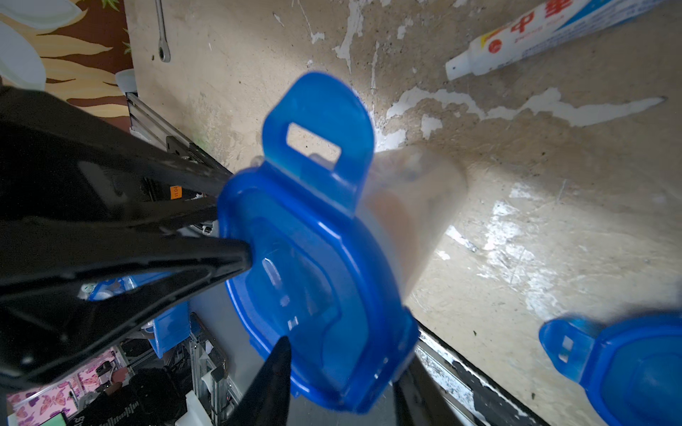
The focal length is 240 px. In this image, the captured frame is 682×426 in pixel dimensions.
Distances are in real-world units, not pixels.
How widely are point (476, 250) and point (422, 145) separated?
84mm

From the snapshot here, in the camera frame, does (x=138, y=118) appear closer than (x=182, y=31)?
No

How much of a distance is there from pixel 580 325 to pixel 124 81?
2.588ft

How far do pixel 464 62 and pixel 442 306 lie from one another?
0.175 metres

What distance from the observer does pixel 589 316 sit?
151 mm

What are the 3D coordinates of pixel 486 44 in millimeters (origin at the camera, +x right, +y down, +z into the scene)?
(81, -86, 132)

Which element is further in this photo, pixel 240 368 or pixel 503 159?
pixel 240 368

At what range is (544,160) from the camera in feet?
0.473

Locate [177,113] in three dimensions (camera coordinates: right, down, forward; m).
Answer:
(-0.280, -0.159, 0.415)

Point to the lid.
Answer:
(313, 276)

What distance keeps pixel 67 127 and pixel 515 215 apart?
0.227 meters

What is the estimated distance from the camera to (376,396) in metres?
0.073

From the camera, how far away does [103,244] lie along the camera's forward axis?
0.067 m

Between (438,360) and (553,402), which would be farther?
(438,360)

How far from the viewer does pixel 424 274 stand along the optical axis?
0.696 feet

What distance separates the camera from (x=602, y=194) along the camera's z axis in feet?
0.437

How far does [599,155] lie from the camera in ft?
0.426

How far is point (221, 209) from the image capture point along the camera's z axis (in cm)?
9.3
